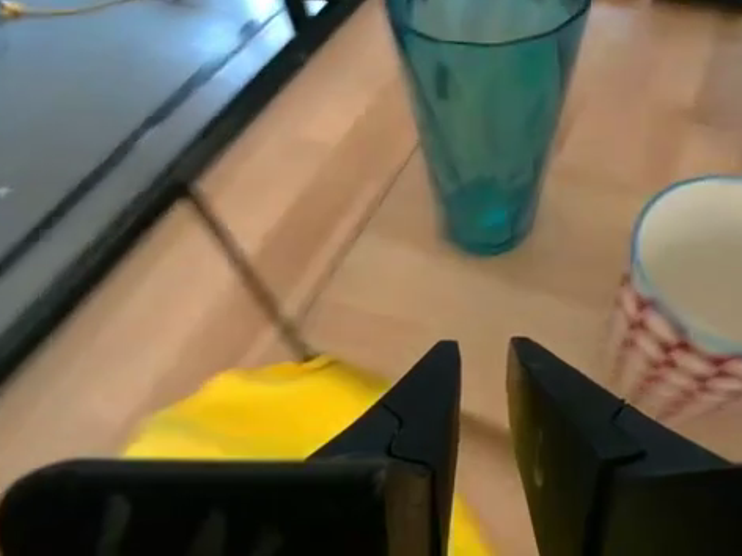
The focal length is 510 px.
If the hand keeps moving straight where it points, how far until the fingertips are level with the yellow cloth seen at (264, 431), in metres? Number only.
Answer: 0.17
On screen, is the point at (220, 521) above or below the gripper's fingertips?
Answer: below
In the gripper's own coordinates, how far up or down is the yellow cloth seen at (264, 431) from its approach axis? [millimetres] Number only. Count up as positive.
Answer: -140
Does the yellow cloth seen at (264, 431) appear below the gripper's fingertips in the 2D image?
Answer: yes
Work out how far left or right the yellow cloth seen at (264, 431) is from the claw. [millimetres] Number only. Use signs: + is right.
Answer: -115
